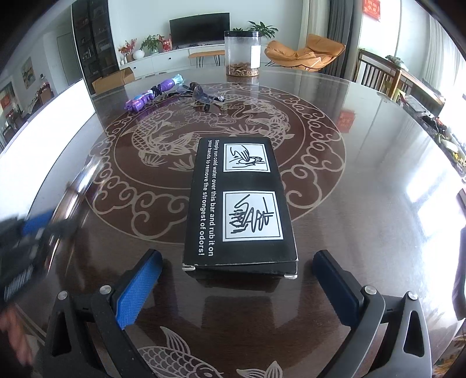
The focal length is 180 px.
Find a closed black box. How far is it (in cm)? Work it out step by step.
Location: (240, 203)
Edge pixels: (189, 206), (287, 207)
Apparent size = √((287 − 189)² + (207 − 206)²) = 98 px
True size ≈ 5.5 cm
Distance from the camera = focal length × true size ÷ apparent size = 180 × 5.5 ÷ 98 = 10.1 cm
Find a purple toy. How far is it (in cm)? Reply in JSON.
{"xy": [151, 94], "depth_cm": 25.7}
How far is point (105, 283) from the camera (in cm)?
9.9
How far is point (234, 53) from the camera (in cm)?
31.0
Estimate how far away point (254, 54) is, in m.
0.306
